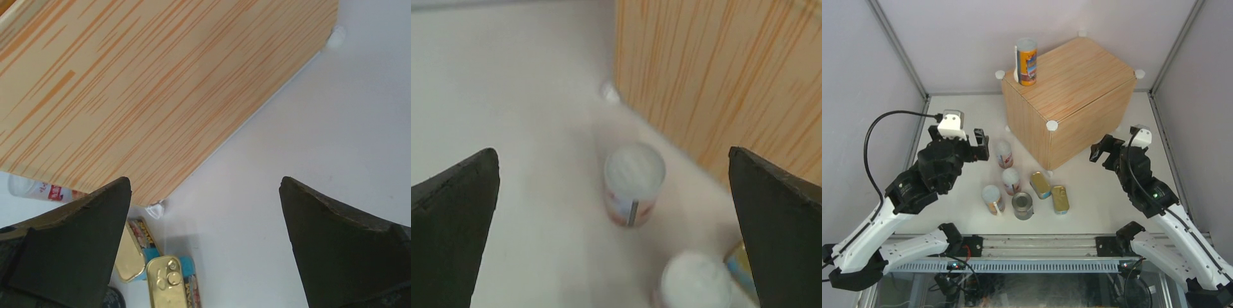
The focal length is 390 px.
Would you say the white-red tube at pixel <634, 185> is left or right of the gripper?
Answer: Right, judging by the image.
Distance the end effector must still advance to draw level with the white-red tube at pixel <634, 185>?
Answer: That'd be 12.1 cm.
